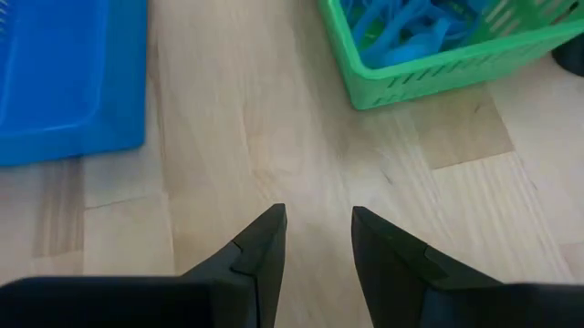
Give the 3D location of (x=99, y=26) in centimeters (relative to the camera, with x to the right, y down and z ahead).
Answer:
(-8.2, -5.8, 12.4)

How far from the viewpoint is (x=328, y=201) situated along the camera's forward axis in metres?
0.152

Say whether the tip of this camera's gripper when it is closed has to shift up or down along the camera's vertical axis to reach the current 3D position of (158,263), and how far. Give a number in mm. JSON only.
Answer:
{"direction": "down", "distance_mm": 32}

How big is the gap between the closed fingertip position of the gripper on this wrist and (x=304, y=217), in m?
0.042

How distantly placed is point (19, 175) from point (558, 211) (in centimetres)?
28.8

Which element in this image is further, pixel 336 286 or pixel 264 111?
pixel 264 111

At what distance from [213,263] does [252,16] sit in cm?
17.4

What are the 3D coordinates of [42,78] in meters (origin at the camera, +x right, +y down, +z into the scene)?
(-0.155, -0.053, 0.182)

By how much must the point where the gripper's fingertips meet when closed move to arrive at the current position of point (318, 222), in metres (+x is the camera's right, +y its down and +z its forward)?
(0.003, 0.012, 0.040)

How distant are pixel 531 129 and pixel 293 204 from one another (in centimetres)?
13.5

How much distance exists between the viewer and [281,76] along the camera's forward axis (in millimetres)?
176

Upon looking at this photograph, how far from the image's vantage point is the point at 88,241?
153 millimetres

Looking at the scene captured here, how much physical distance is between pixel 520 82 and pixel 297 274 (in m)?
0.164

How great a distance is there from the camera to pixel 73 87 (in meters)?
0.179

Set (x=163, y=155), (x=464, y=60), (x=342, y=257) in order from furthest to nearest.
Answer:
(x=163, y=155) → (x=342, y=257) → (x=464, y=60)

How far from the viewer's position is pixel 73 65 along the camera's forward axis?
0.184 metres

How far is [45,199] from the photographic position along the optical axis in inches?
6.32

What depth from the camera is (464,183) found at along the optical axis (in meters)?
0.151

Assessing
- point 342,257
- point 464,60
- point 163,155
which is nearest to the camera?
point 464,60

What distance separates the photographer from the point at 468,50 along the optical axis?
0.118 meters

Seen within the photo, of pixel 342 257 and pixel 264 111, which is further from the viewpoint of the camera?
pixel 264 111

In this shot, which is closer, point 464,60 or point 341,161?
point 464,60

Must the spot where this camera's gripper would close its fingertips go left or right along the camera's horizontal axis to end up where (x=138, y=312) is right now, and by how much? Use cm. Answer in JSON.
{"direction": "left", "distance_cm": 2.9}

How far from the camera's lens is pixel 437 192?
15.0cm

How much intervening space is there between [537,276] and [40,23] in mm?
322

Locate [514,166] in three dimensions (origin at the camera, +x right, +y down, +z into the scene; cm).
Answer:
(11.6, 0.2, 15.3)

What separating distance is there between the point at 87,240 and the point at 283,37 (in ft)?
0.525
